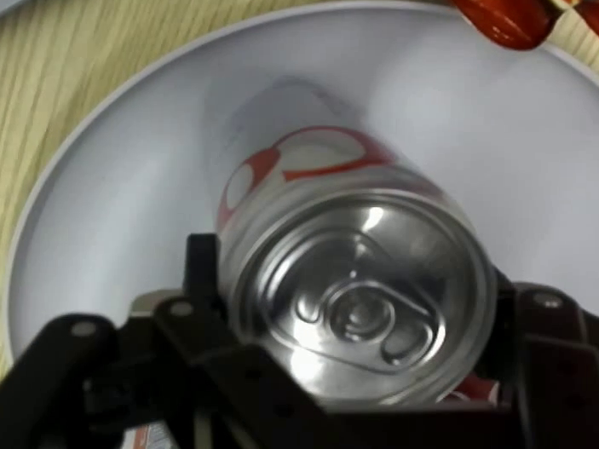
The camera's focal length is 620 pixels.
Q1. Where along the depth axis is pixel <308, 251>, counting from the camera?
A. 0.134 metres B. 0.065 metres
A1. A

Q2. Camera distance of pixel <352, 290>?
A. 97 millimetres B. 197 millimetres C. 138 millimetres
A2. C

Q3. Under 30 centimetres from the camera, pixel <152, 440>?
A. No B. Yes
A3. B

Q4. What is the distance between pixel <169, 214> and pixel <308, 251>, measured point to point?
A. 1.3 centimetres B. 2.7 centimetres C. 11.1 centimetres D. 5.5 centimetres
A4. C

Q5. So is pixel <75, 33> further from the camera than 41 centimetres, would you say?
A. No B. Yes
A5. A

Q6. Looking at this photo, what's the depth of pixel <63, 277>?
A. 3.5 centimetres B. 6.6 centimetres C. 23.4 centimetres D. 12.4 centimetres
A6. C

